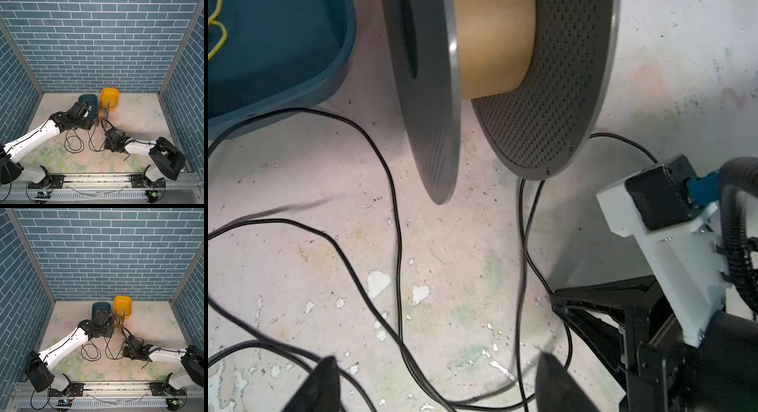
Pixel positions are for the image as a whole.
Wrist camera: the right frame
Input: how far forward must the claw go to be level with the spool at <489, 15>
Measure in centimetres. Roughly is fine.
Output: Approx. 13 cm.
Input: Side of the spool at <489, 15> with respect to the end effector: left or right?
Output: Hmm, right.
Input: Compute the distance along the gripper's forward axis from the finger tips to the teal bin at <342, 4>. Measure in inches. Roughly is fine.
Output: About 8 in along the axis.
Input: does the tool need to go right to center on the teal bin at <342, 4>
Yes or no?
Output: no
